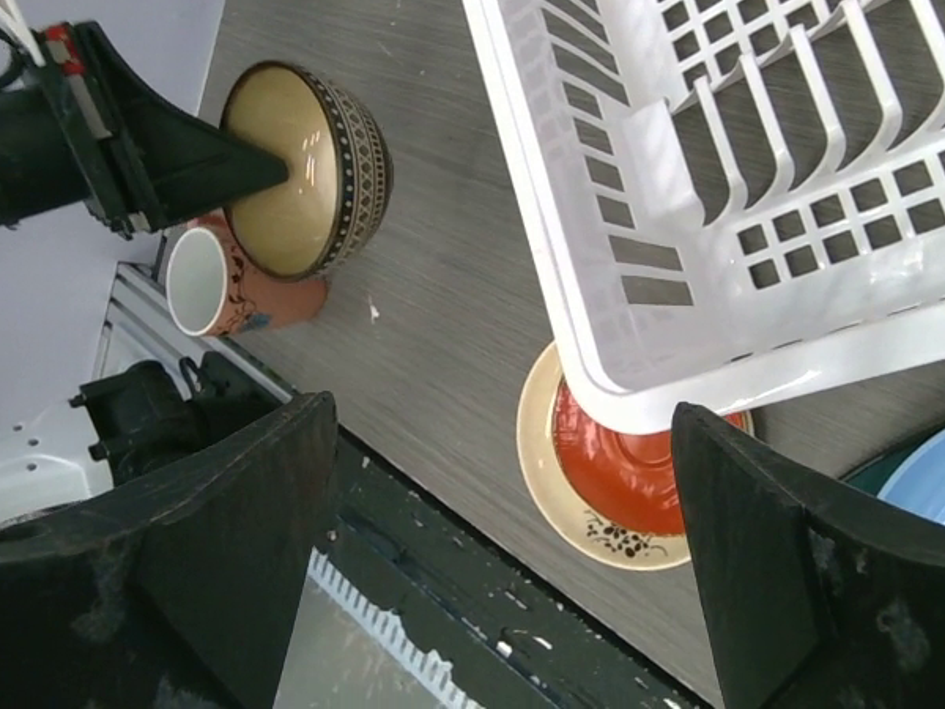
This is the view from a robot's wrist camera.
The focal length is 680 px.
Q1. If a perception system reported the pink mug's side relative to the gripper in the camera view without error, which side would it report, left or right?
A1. left

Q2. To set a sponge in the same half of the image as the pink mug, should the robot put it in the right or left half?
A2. left

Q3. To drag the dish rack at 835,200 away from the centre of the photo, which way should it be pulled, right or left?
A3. right

